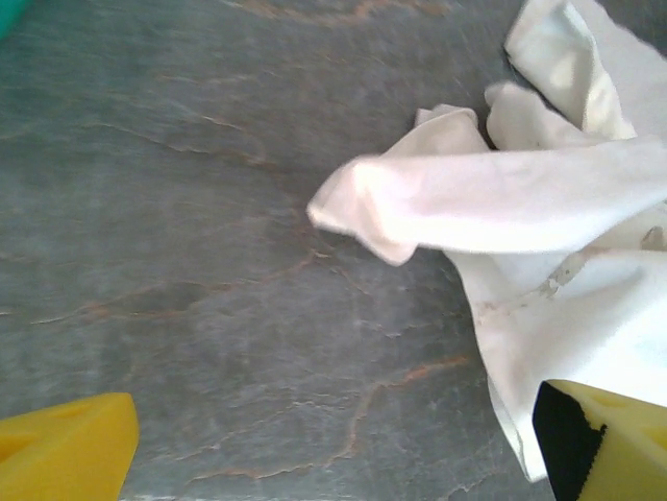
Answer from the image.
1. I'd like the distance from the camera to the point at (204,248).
~23.4 centimetres.
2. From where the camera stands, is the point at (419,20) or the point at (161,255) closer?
The point at (161,255).
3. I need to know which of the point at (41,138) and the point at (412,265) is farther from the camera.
The point at (412,265).
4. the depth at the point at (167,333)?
~22.2 centimetres.
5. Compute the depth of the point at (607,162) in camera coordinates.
~21.9 centimetres.
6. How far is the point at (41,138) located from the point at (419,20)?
~26.7 centimetres.
